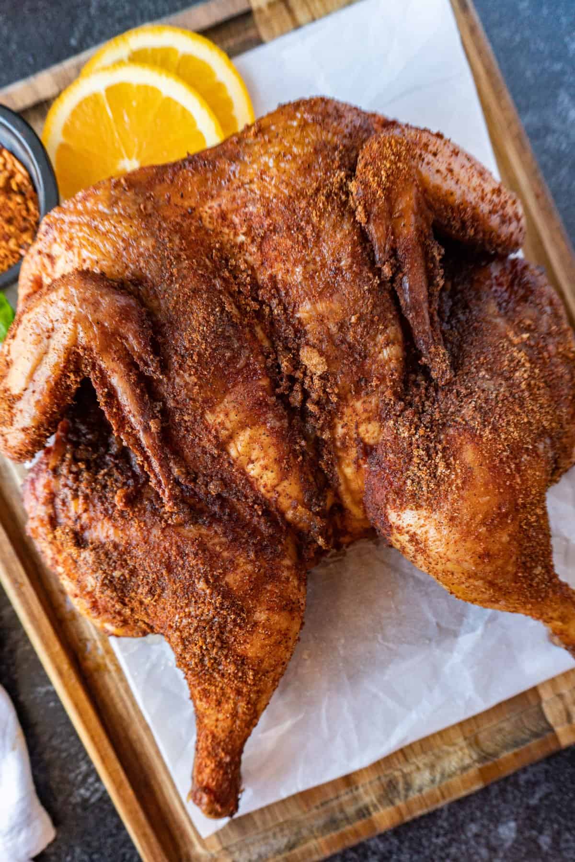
Which one is farther, camera-wise: the spot at pixel (311,260) or the orange slice near (123,123)?
The orange slice near (123,123).
Along the viewing direction, how far away is the spot at pixel (269,161)?
About 31.8 cm.
How far is the orange slice near (123,123) located from the spot at pixel (298,689)?
About 26.3 cm.
